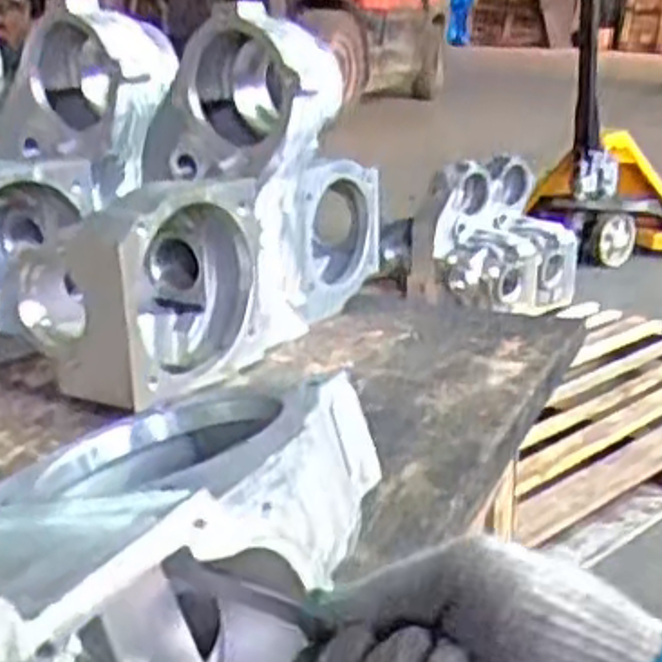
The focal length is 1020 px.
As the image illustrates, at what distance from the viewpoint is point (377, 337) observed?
1114 mm

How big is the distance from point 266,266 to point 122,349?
0.223m

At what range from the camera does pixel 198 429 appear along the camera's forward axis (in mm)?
594

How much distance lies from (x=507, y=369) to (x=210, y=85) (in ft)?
1.307

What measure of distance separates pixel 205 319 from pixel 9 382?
0.193 metres

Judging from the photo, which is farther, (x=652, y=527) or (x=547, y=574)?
(x=652, y=527)

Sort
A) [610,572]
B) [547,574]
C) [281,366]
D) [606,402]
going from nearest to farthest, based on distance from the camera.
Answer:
[547,574] → [281,366] → [610,572] → [606,402]

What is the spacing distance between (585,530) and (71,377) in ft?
3.213

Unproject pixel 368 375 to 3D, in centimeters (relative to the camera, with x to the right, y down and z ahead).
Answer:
(3.7, 4.4, 100.6)

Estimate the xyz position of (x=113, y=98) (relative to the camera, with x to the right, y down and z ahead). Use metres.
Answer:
(-0.216, -0.232, 1.078)

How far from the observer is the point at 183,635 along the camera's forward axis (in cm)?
46.0

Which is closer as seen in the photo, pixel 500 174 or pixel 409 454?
pixel 409 454

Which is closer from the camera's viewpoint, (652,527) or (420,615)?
(420,615)

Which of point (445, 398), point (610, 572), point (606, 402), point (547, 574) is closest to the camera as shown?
point (547, 574)

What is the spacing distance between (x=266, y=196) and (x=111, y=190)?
22.4 cm

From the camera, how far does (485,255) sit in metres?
2.280

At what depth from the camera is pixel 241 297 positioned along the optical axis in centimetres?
101.6

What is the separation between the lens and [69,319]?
0.963 metres

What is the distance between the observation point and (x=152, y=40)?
110.7 cm

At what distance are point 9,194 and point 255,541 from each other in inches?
30.62

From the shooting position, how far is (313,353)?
1.084 meters

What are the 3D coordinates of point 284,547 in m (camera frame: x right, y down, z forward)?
(-0.020, 0.093, 0.440)

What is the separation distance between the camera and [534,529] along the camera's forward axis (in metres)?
1.439
